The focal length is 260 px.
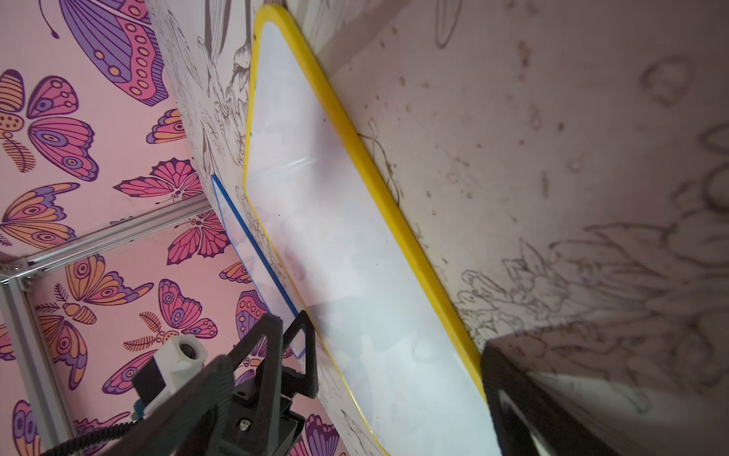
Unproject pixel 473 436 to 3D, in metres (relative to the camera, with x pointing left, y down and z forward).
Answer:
(-0.057, 0.098, 0.126)

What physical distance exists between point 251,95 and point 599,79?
180 millimetres

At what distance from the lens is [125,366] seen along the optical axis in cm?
52.0

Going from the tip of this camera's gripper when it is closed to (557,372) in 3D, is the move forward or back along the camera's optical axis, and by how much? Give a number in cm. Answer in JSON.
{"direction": "back", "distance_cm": 1.8}

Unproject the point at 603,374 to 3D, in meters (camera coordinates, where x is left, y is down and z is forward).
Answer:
(-0.064, 0.037, 0.067)

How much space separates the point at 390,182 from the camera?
0.101 meters

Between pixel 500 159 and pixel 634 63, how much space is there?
0.088 feet

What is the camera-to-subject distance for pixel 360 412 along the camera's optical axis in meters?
0.293

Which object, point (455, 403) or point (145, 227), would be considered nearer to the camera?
point (455, 403)

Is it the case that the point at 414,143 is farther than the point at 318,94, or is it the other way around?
the point at 318,94

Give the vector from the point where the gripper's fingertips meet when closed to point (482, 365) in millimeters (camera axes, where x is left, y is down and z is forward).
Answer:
(-47, 0, 3)

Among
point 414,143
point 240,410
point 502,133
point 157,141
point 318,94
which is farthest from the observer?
point 157,141

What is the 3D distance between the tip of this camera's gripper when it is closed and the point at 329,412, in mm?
497

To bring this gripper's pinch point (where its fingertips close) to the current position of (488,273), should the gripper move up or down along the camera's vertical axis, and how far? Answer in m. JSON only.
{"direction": "up", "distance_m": 0.036}

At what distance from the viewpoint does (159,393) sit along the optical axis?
0.697ft

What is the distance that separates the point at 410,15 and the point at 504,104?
34mm

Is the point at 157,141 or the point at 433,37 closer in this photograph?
the point at 433,37

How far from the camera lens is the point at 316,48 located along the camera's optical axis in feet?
0.340

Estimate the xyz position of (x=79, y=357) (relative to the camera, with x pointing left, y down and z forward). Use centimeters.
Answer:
(54.8, 24.7, 50.4)

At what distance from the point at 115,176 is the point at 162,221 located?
163mm

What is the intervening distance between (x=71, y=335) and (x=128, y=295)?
10.4cm

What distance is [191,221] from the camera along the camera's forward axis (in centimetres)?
67.6

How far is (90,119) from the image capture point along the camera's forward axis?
397 mm

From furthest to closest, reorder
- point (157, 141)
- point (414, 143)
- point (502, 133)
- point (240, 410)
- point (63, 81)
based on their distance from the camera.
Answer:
point (157, 141) → point (63, 81) → point (240, 410) → point (414, 143) → point (502, 133)

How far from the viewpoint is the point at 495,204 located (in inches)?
2.81

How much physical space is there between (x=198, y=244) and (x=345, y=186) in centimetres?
67.2

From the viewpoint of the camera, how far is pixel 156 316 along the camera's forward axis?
0.570 metres
